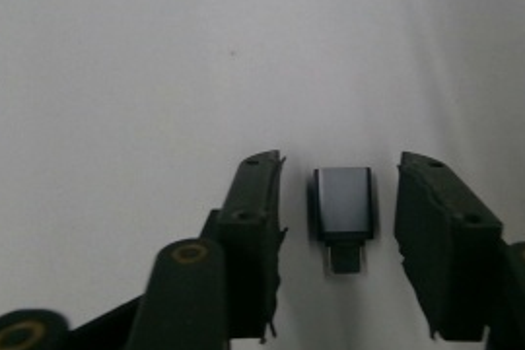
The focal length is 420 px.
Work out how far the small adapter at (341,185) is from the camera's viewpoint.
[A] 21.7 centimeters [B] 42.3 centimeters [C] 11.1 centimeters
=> C
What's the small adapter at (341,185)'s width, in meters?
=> 0.016 meters.
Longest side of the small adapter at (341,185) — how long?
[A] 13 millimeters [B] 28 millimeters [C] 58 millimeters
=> B
